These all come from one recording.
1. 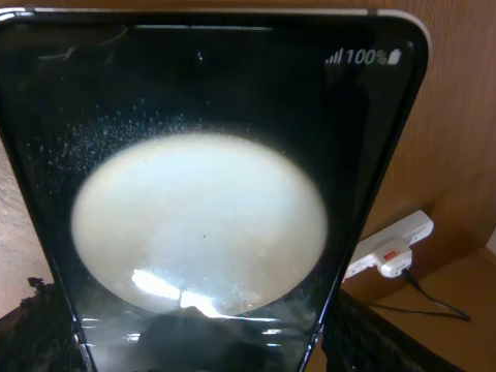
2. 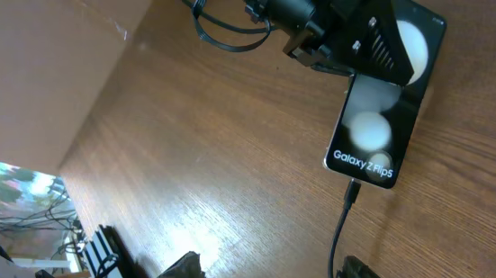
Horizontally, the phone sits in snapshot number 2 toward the right.
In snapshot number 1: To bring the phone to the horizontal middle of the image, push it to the right.
